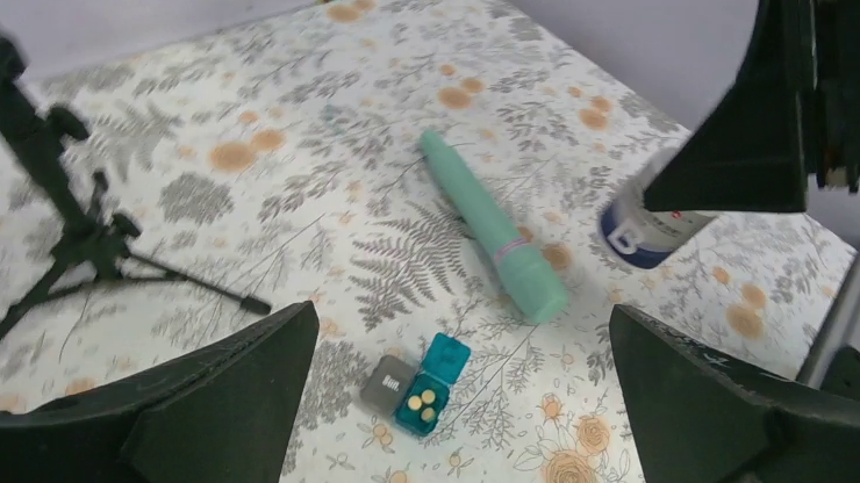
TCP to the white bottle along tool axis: 13.0 centimetres
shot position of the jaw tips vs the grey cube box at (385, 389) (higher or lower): Higher
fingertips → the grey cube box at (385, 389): 23.0 centimetres
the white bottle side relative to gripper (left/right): Right
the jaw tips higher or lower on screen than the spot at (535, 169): Lower
